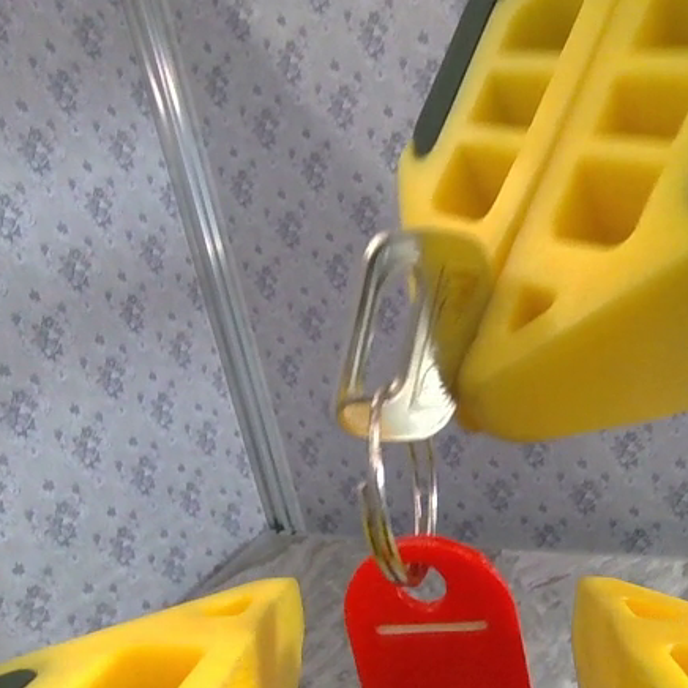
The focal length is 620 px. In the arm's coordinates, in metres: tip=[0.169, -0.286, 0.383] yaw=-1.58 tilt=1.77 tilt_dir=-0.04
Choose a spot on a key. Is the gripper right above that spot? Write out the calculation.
Key: at (423, 357)
Going straight down, the gripper lands at: (438, 623)
Error right in the picture ~ 0.006 m (measured parallel to the ground, though from here the point appears left of the landing spot)
Error up in the picture ~ -0.010 m (measured parallel to the ground, though from here the point appears above the landing spot)
Picture right, in the arm's axes = (cos(yaw), sin(yaw)) = (cos(-1.58), sin(-1.58)) = (-0.009, -1.000)
Picture up, in the arm's axes = (-sin(yaw), cos(yaw)) = (1.000, -0.009)
Move = error right * picture right + error up * picture up = 0.006 * (-0.009, -1.000) + (-0.010) * (1.000, -0.009) = (-0.010, -0.006) m
Target = tip + move = (0.169, -0.286) + (-0.010, -0.006) = (0.159, -0.292) m
Length of the move = sqrt((-0.010)**2 + (-0.006)**2) = 0.012 m
Lined up (within 0.02 m)? 0.012 < 0.02, so yes
